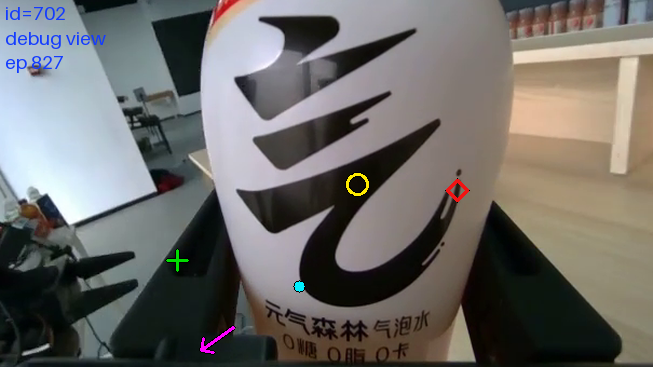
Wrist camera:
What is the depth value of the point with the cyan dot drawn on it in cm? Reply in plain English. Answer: The distance from the camera to the point with the cyan dot drawn on it is 7.5 cm.
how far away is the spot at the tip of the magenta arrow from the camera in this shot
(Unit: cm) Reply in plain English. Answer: Seen from the camera, the spot at the tip of the magenta arrow lies at a depth of 6.1 cm.
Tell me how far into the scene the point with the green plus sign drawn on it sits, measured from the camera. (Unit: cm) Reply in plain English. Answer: From the viewpoint of this photo, the point with the green plus sign drawn on it is 8.3 cm away.
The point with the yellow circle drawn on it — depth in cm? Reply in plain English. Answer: The z-distance from the camera to the point with the yellow circle drawn on it is 6.4 cm.
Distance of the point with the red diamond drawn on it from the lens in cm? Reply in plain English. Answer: Measured from the camera, the point with the red diamond drawn on it is 6.8 cm away.
